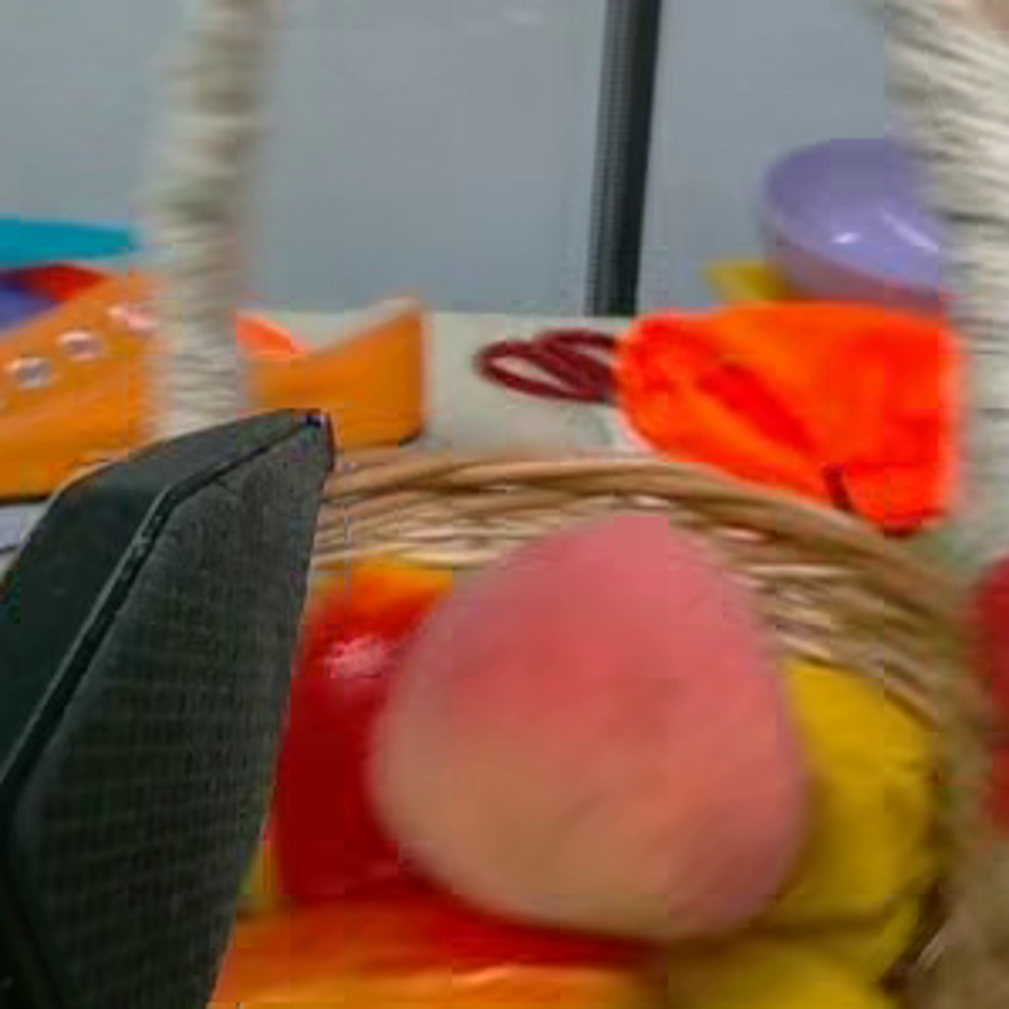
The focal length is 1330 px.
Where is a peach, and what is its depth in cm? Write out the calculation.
Location: (588, 754)
Edge pixels: (380, 805), (779, 693)
Size in the image = √((779 - 380)² + (805 - 693)²) = 414 px
Actual size ≈ 6.8 cm
Depth = focal length · actual size / size in the image = 1330 · 6.8 / 414 = 21.8 cm
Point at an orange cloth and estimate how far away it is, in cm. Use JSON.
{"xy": [821, 399], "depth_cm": 49.3}
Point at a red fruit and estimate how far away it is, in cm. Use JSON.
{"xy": [372, 612], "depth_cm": 25.9}
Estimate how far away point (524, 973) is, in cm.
20.7
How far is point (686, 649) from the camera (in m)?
0.21
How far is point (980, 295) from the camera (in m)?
0.15
